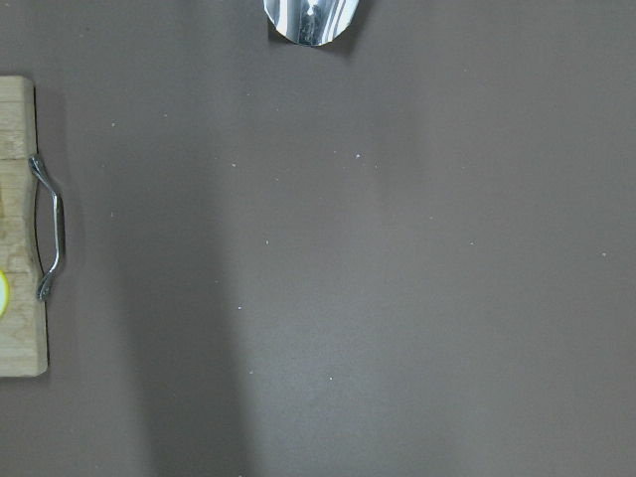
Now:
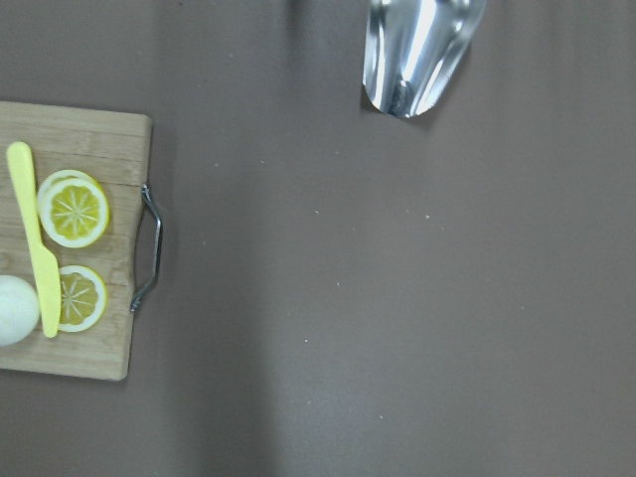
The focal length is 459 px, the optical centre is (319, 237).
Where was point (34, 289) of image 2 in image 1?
out of view
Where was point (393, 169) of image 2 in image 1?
[313, 106]
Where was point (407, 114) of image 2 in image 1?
[320, 42]
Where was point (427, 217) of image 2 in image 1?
[358, 156]
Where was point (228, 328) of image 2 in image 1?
[151, 305]
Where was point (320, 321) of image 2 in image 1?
[253, 285]
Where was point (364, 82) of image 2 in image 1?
[266, 10]
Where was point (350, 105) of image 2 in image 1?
[256, 38]
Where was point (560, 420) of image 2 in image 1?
[525, 360]
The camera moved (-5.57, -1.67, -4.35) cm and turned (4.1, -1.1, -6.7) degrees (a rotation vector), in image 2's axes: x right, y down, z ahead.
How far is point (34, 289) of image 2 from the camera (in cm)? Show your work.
In image 1: out of view, so can't triangulate
Estimated depth ≈ 40.6 cm
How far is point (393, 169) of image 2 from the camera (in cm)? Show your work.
In image 1: (313, 106)
Lens distortion: small
Without the rotation = (313, 106) rotated by (-4.1, 1.1, 6.7) degrees = (335, 141)
Parallax in x = 335 − 393 = -58 px
Pixels from centre = 335 − 319 = 16 px
Depth = (focal length × move right − pixels from centre × move ahead) ÷ parallax = (459 × (-5.57) − 16 × (-4.35)) ÷ (-58) = (-2556.63 − (-69.6)) ÷ (-58) = -2487.03 ÷ (-58) = 42.9 cm
